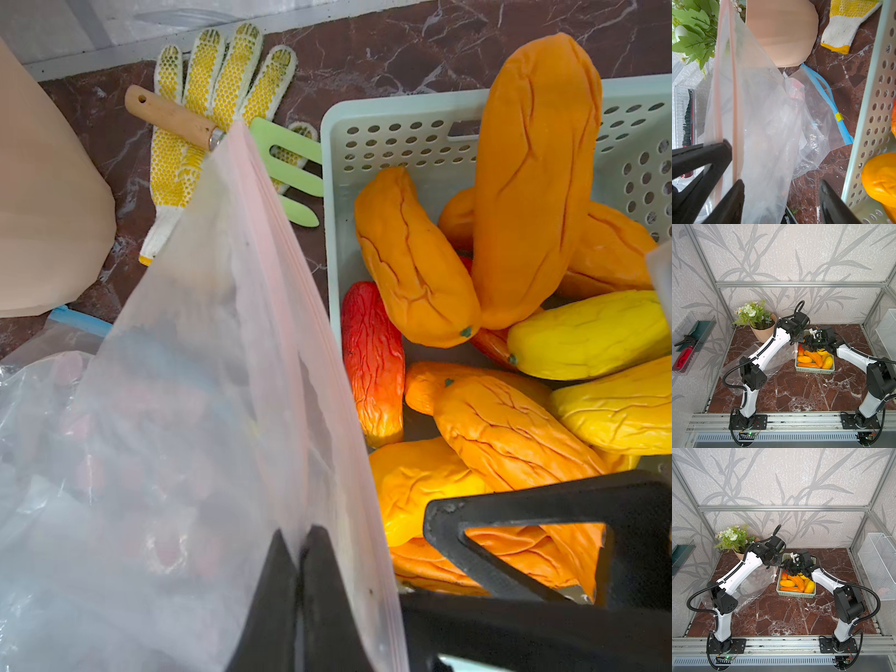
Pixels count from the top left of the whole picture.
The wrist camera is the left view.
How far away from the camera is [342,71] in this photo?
13.72 inches

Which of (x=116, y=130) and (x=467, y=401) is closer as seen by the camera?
(x=467, y=401)

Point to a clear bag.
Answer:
[203, 349]

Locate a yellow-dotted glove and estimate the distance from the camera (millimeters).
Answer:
(226,75), 332 millimeters

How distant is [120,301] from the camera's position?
321mm

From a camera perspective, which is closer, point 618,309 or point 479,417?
point 479,417

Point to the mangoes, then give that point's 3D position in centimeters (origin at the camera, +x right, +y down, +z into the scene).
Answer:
(533,174), at (11.0, -8.6, 22.5)

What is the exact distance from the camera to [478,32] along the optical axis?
0.356m

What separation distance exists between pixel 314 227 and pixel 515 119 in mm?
166

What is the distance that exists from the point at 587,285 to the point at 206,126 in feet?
1.063

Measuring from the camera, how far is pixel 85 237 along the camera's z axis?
10.87 inches

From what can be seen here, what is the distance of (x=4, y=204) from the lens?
192 mm

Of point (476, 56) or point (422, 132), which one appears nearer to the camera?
point (422, 132)

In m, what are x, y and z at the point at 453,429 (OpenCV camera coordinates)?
(0.072, 0.055, 0.242)

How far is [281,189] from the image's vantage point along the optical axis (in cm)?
33.1

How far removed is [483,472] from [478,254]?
130mm

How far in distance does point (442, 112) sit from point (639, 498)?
23.5cm

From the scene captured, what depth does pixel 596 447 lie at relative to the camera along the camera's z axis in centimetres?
25.9

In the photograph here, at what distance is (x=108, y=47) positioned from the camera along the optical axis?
0.355 metres

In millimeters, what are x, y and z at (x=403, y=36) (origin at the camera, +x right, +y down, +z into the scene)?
(60, -258, 353)

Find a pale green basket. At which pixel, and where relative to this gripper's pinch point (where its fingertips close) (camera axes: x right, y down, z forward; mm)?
(407, 105), offset (56, -197, 166)
